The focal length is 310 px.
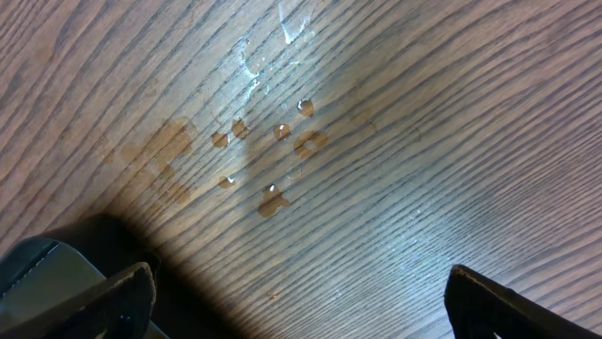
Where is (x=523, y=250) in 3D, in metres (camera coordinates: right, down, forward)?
(0.139, 0.050, 0.187)

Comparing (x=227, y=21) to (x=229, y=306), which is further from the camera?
(x=229, y=306)

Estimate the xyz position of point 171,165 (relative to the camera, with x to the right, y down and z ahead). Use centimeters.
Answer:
(-7.8, -0.2, 18.7)

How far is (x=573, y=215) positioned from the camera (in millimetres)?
178

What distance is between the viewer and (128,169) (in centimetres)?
19.0

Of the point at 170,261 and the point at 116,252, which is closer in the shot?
the point at 116,252

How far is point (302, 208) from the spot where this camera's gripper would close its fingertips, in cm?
9.5

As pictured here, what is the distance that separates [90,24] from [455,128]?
21.0 cm

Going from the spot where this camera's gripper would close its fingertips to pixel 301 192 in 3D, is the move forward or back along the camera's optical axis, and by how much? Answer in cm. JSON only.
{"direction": "forward", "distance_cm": 9.1}

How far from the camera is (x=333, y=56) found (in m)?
0.162

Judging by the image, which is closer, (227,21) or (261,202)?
(227,21)

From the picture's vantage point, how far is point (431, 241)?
0.189 metres

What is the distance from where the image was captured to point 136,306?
0.086m

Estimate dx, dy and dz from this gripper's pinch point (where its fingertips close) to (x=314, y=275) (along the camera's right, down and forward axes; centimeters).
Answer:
(1.1, 3.6, 10.8)

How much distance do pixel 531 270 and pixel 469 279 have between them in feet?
0.499

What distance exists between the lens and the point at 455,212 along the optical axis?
183 mm

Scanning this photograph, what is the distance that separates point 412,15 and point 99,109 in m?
0.183

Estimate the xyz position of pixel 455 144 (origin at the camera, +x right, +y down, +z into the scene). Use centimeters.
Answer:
(8.9, -1.3, 17.1)

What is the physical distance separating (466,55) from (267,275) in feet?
0.578

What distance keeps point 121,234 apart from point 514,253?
247 millimetres

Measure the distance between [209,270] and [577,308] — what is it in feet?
0.795

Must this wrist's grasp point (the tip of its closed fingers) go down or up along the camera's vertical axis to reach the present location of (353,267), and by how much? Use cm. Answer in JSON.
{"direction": "down", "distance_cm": 3.0}

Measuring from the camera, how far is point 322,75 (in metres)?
0.165

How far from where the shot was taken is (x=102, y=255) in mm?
169

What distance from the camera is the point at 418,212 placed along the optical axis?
0.184 m
